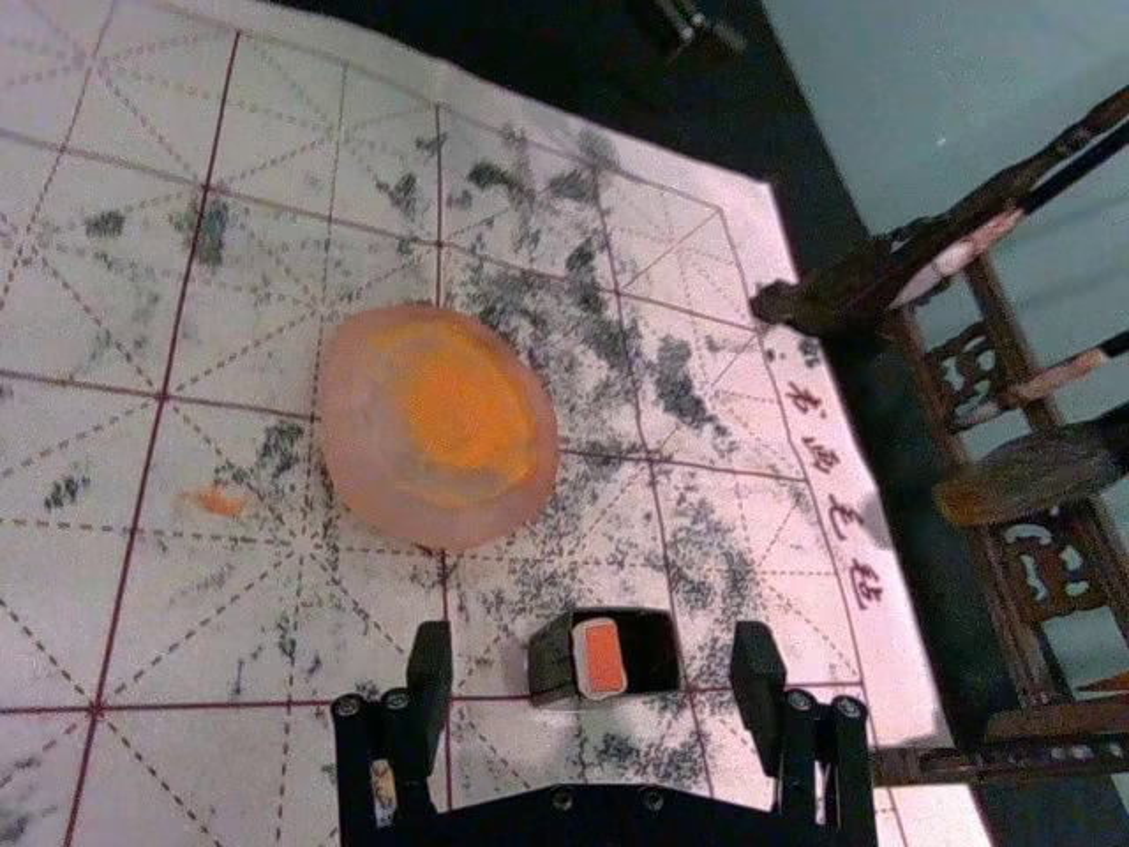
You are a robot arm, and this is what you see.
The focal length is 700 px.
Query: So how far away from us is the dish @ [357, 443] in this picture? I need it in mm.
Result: 247 mm
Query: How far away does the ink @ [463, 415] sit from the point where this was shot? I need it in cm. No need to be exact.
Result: 27 cm
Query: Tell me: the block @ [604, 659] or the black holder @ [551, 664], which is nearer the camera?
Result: the block
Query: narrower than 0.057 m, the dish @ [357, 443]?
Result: no
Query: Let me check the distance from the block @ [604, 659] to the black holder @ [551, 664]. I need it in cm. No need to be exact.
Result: 6 cm
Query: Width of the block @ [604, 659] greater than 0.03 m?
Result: no
